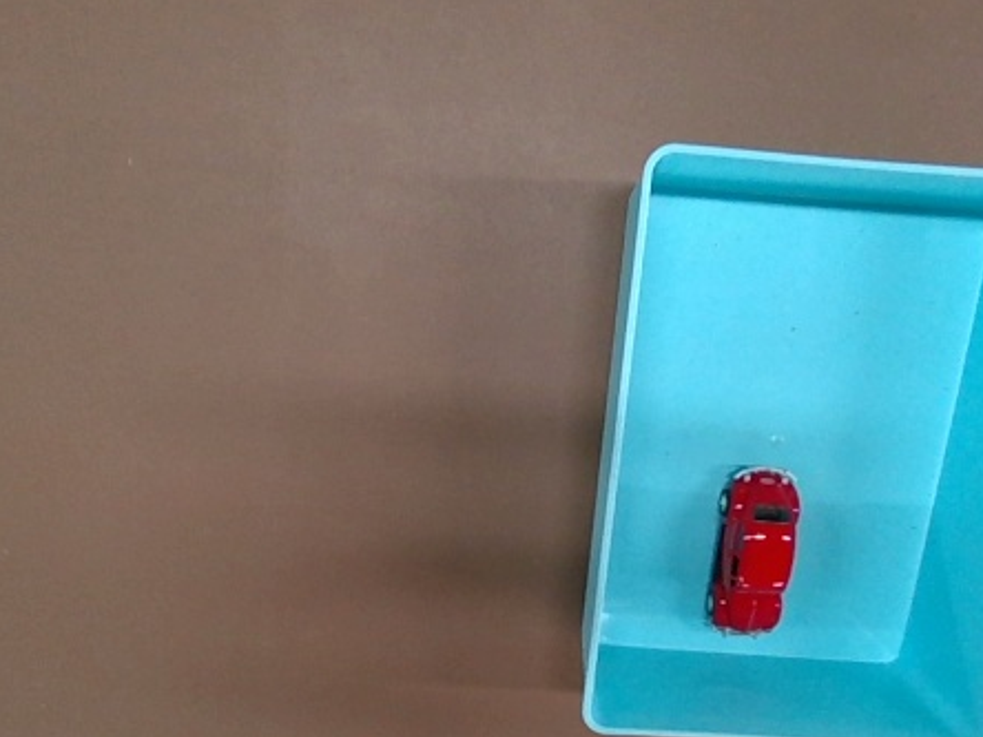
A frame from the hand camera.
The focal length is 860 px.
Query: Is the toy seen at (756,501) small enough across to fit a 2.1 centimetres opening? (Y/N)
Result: N
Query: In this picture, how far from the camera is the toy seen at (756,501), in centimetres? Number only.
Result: 52.5
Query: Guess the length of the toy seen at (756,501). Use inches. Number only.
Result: 4.3
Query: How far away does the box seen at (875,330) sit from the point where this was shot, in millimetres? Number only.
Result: 529
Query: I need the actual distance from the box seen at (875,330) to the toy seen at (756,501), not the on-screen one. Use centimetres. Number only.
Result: 13.0
